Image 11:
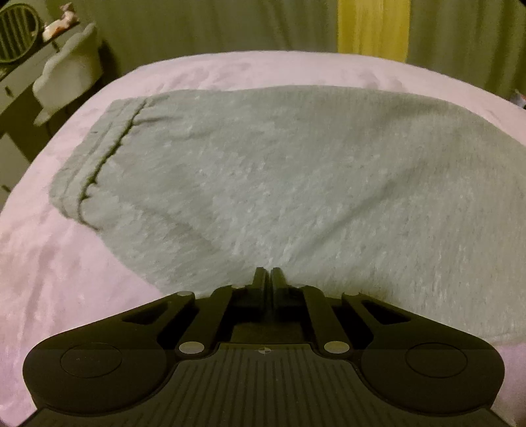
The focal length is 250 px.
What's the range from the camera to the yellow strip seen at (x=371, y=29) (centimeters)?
77.3 centimeters
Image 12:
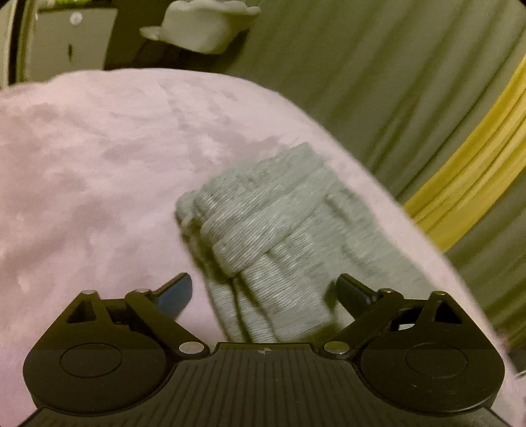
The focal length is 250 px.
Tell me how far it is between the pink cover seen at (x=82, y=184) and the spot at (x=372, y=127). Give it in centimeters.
119.4 centimeters
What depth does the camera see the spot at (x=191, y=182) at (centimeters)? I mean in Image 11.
19.1 centimeters
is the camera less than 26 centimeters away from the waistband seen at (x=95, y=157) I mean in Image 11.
yes
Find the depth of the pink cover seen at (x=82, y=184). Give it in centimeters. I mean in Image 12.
14.7 centimeters
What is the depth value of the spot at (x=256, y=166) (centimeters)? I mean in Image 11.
19.8 centimeters
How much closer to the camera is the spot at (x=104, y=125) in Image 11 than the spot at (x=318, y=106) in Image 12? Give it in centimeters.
97.8 centimeters
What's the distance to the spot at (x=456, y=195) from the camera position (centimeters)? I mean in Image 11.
16.4 centimeters
